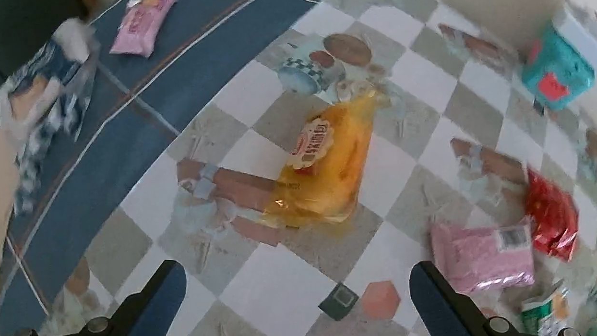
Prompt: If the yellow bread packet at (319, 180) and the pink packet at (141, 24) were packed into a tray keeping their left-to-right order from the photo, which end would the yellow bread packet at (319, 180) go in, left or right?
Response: Right.

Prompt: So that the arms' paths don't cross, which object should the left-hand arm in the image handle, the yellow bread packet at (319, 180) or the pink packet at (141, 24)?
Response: The pink packet.

